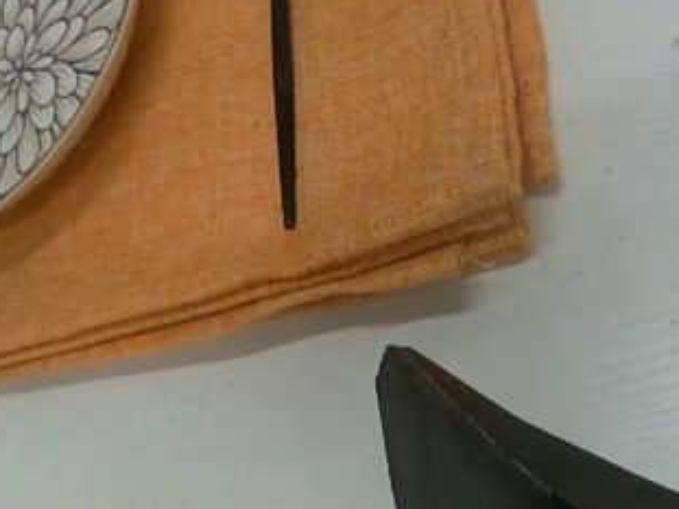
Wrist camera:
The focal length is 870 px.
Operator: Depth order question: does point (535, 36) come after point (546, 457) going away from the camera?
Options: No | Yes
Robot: Yes
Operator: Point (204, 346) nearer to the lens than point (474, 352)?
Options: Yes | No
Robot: No
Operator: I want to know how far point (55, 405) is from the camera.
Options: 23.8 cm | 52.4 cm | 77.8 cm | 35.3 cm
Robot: 35.3 cm
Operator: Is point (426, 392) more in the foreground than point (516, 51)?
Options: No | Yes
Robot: Yes
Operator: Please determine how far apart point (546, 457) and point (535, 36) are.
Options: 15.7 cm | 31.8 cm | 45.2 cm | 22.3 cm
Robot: 22.3 cm
